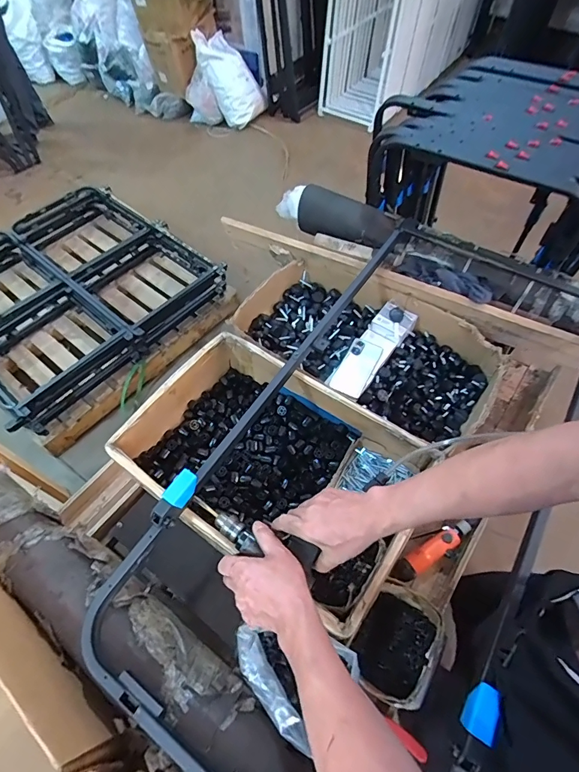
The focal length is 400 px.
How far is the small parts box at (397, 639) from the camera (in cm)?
68.5
